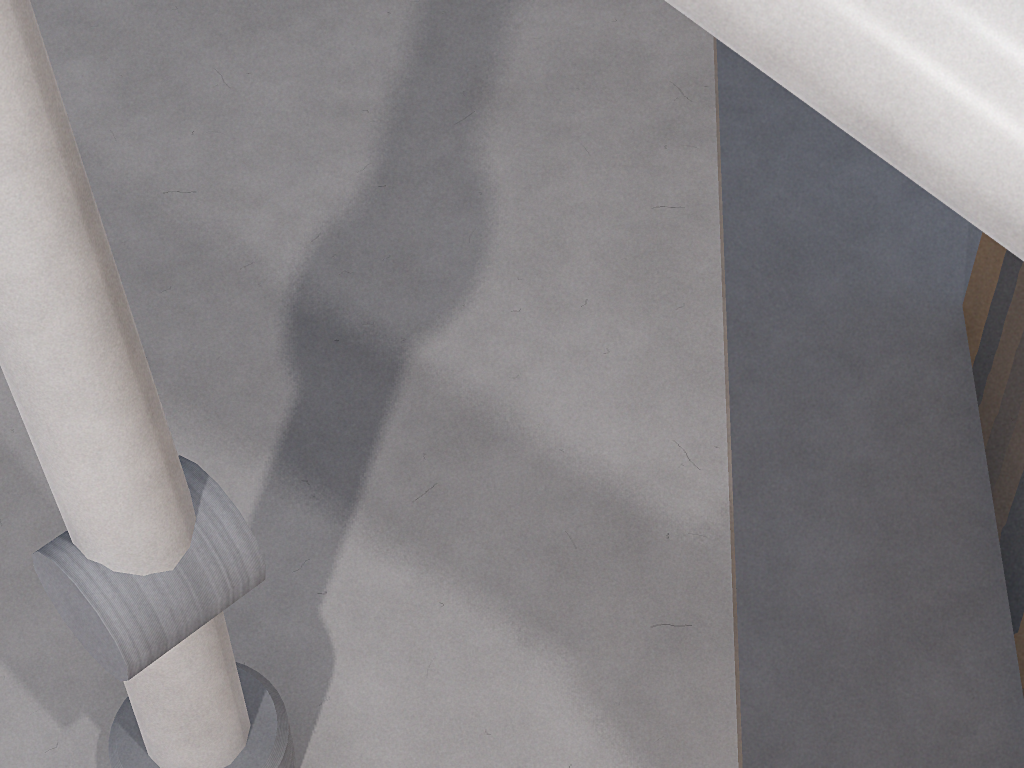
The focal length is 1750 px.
The distance from the camera to point (890, 304) is 182.3 centimetres.
The distance from the camera to point (319, 499) is 80.6 centimetres.
The camera sees point (881, 282) at a depth of 184.4 centimetres.
Point (534, 351) is at a depth of 86.4 centimetres.
Seen from the camera, point (970, 453) lies at a depth of 169.5 centimetres.
